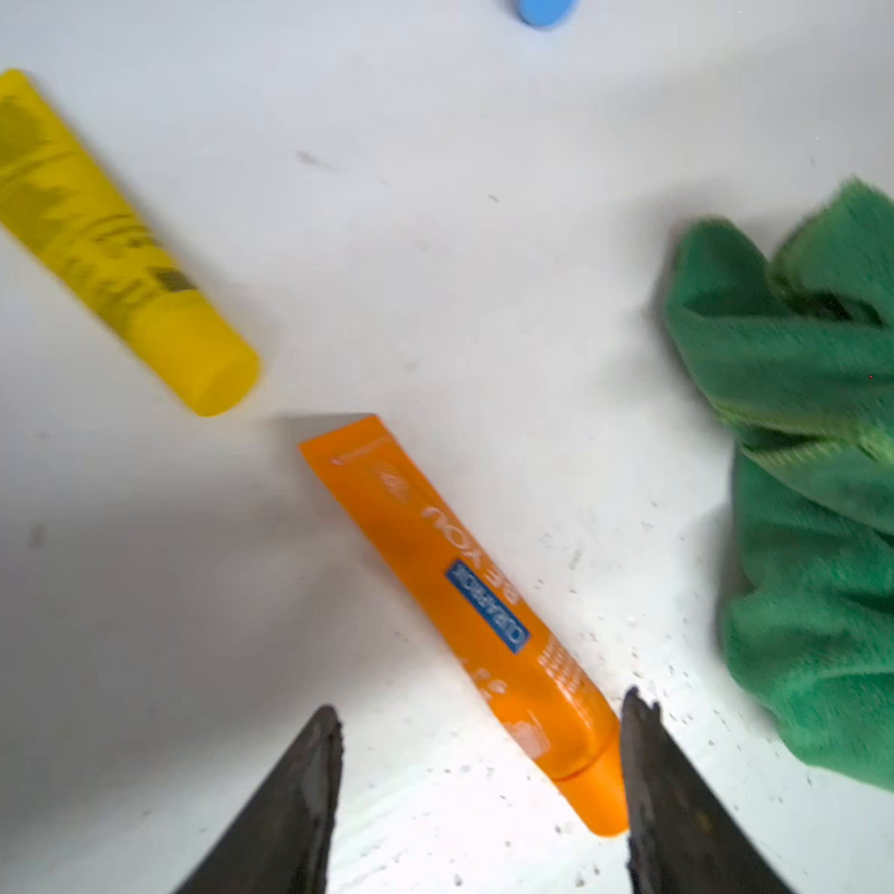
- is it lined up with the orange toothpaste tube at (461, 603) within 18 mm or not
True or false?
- false
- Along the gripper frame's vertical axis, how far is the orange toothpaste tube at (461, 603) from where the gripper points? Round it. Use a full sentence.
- The TCP, moving up or down in the gripper's own frame to center on the orange toothpaste tube at (461, 603), needs to go 3 cm down.
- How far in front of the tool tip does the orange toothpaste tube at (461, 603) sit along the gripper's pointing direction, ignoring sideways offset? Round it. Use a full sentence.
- For the fingertips to be even with the orange toothpaste tube at (461, 603), the arm must advance 6 cm.
